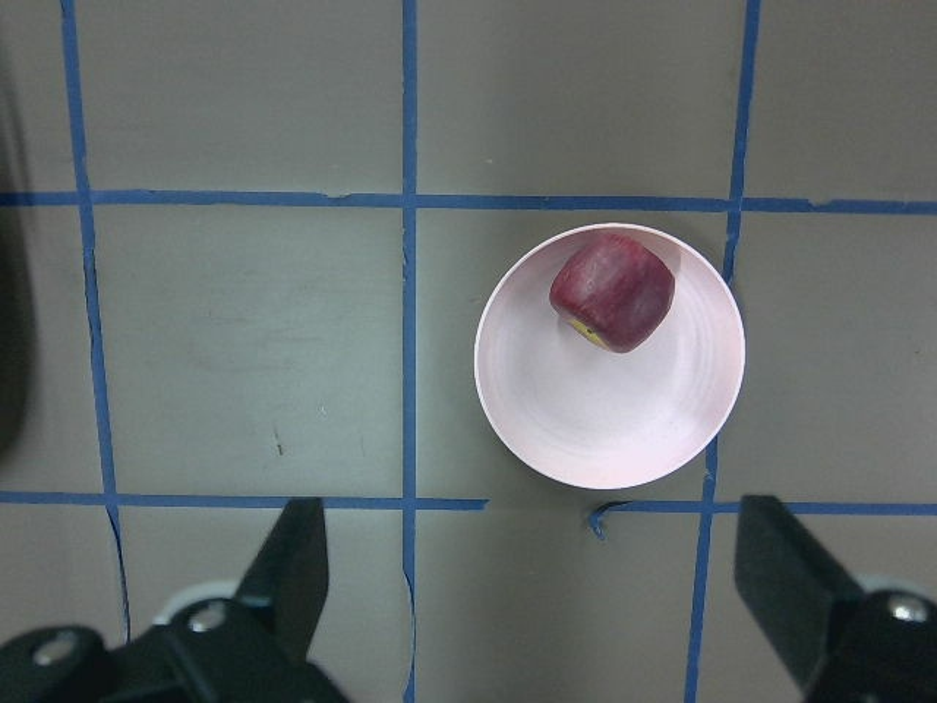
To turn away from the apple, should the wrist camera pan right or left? left
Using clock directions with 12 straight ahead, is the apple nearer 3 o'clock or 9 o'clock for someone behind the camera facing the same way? 3 o'clock
